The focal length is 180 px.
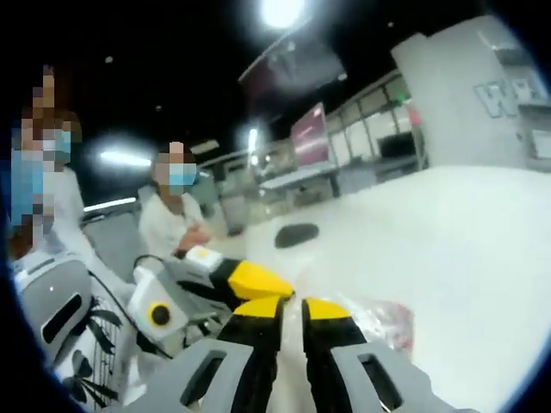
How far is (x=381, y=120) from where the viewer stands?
129.55 inches

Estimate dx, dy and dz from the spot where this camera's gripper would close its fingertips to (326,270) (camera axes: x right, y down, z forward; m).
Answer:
(0.046, 0.027, 0.127)

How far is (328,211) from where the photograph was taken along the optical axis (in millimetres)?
574

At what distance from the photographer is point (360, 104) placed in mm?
3627

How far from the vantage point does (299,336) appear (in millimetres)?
146

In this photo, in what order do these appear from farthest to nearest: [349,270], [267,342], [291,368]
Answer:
[349,270]
[291,368]
[267,342]

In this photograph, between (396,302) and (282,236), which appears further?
(282,236)

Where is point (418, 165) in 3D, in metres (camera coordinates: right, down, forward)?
(1.945, -0.727, 2.137)

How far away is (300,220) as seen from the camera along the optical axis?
0.549 m

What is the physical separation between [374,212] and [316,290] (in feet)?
0.995

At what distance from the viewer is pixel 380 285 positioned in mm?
185

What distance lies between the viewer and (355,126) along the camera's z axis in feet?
13.510

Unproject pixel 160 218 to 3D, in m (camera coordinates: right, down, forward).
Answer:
(-0.463, 0.013, 0.548)

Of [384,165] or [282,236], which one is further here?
[384,165]

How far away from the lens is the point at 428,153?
1.993 m

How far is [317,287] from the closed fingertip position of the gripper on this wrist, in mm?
105

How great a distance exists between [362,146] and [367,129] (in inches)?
20.29

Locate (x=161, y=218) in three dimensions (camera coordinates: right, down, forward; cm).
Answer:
(-46.0, 1.6, 55.0)

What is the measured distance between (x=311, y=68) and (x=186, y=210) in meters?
0.752

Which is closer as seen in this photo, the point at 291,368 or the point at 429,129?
the point at 291,368

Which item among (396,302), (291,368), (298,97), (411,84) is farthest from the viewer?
(411,84)

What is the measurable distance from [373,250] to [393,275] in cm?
7.6

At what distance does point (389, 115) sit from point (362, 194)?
3.626 metres

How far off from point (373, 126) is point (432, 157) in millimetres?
2069

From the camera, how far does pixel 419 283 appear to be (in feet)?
0.517

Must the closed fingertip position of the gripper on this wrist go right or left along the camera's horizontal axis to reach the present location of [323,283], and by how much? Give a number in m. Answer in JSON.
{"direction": "right", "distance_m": 0.036}

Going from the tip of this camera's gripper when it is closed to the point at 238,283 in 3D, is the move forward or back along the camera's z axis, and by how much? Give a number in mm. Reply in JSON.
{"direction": "back", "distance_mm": 22}
